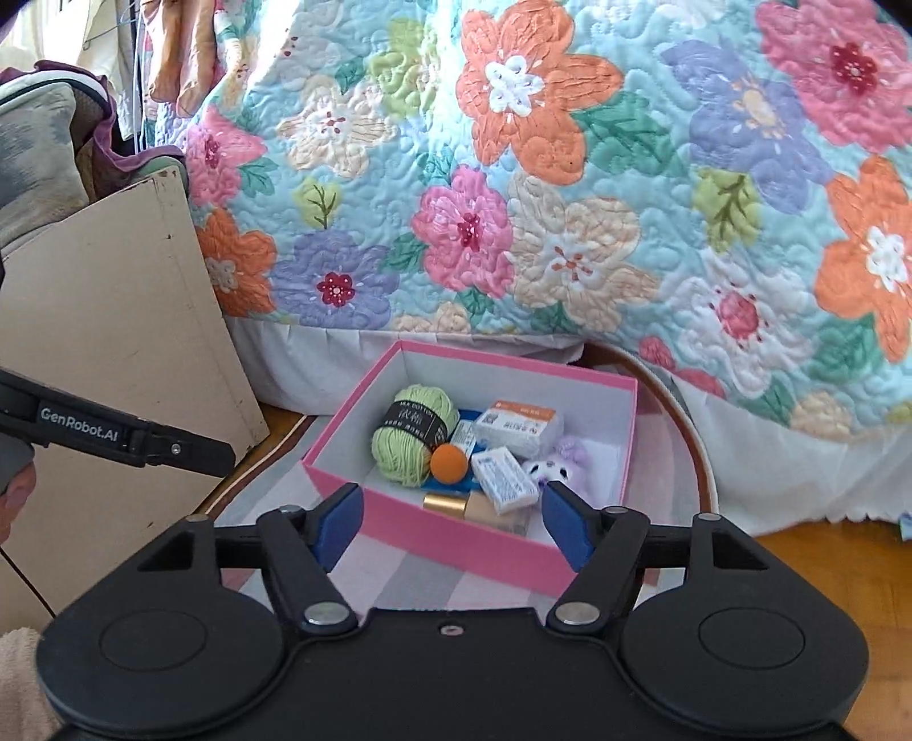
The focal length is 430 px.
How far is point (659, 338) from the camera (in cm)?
36.7
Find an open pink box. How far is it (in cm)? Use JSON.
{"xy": [473, 542], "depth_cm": 33.5}
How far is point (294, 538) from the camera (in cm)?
7.9
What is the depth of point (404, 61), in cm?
37.6
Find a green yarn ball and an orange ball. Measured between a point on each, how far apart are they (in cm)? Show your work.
Green yarn ball: pixel (414, 442), depth ~ 44.2 cm
Orange ball: pixel (449, 463), depth ~ 43.8 cm
Offset in the image plane ~ 4.3 cm
Depth offset = 44.2 - 43.8 = 0.4 cm
Total distance = sqrt(offset in the image plane**2 + depth offset**2) = sqrt(4.3**2 + 0.4**2) = 4.3 cm
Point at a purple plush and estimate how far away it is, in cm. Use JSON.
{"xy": [562, 462], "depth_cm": 43.0}
